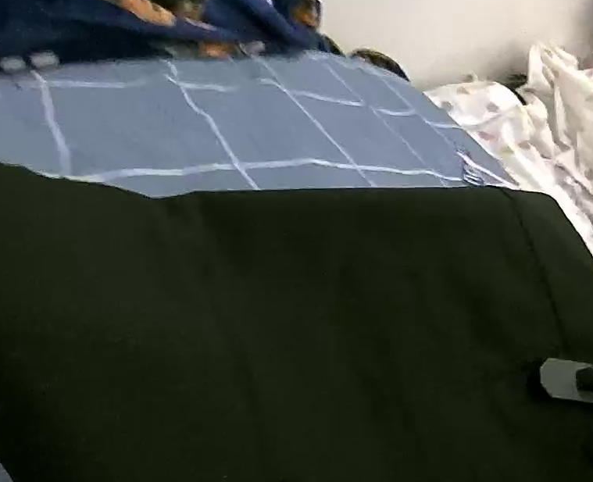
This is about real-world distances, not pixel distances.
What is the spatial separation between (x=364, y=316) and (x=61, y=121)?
248mm

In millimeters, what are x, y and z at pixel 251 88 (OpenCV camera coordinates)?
(-40, -149, 449)

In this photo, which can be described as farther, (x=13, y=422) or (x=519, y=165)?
(x=519, y=165)

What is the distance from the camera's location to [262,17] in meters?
0.490

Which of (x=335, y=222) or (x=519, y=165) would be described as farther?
(x=519, y=165)

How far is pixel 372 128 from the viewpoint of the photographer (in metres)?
0.508

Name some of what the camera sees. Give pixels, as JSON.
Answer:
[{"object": "black pants", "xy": [256, 347]}]

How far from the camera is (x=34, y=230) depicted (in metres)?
0.124

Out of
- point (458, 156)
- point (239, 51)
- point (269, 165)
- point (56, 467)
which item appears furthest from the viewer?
point (458, 156)

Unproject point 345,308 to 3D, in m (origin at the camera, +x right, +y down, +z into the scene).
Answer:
(0.018, 0.025, 0.178)

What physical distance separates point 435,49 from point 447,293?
87.0 cm

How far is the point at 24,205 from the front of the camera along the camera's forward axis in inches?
5.05

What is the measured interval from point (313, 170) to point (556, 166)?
0.814m

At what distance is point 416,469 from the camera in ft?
0.496

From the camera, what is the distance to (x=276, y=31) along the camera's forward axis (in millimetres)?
527

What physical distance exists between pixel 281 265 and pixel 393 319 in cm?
4.9

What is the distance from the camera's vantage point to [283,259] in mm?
180

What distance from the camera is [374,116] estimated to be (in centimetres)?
54.4
